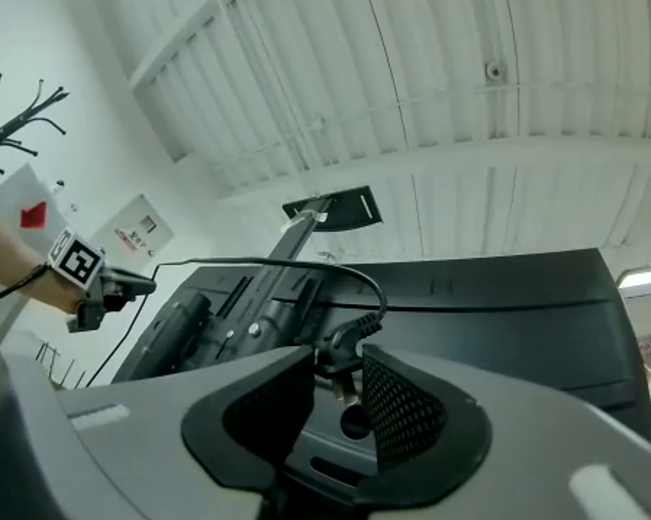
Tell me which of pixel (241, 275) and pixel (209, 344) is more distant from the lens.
pixel (241, 275)

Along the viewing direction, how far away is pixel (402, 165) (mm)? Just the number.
1281

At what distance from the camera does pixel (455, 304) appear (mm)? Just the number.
281

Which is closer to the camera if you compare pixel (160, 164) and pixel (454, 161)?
pixel (454, 161)

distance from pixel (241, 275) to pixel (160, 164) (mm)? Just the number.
1957

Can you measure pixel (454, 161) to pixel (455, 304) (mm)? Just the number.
1246

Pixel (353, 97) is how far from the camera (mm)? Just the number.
1182

